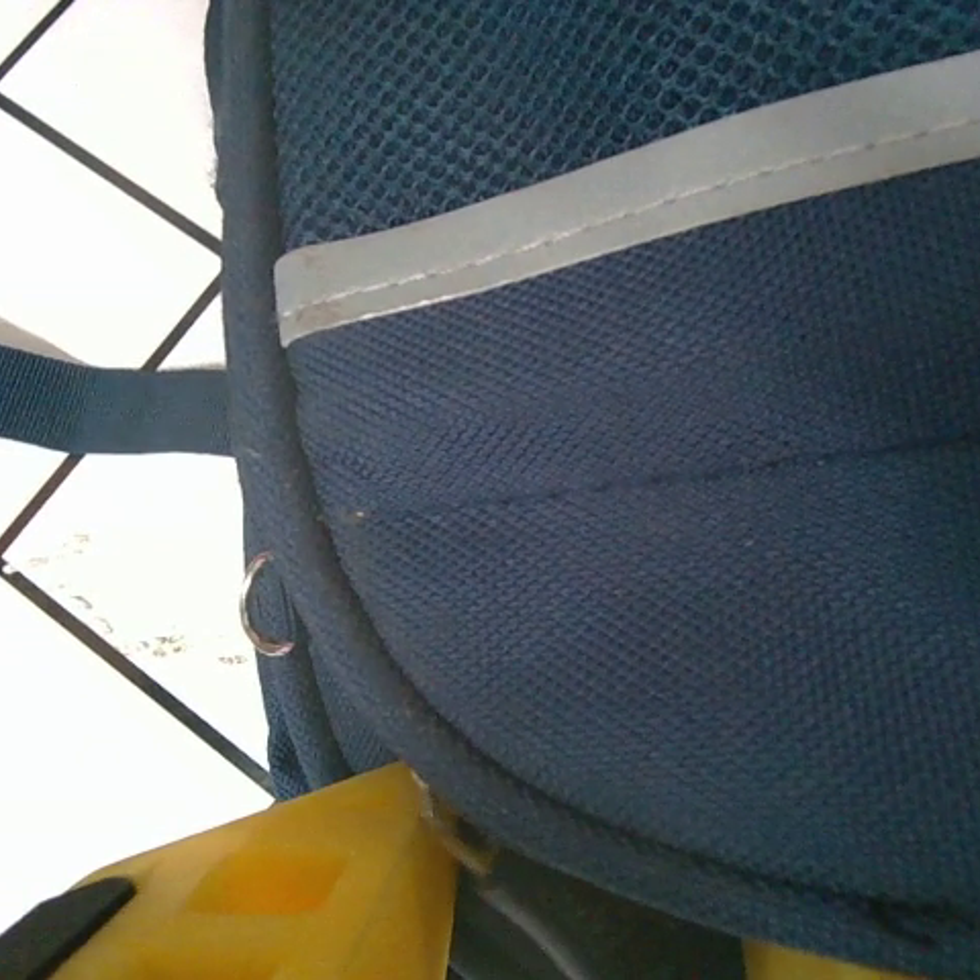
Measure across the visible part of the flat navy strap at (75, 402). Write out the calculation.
Physical span: about 2.4 cm
Opposite edges: (68, 453), (81, 366)
Span in the image = sqrt((81 - 68)^2 + (453 - 366)^2) = 88 px
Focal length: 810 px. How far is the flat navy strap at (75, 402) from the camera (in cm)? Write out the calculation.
Depth = focal length * physical span / span in the image = 810 * 2.4 / 88 = 22.1 cm
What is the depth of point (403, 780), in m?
0.082
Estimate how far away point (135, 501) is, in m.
0.206
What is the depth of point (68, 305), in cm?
21.8
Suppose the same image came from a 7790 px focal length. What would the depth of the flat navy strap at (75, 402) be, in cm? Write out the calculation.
Depth = focal length * physical span / span in the image = 7790 * 2.4 / 88 = 212.5 cm
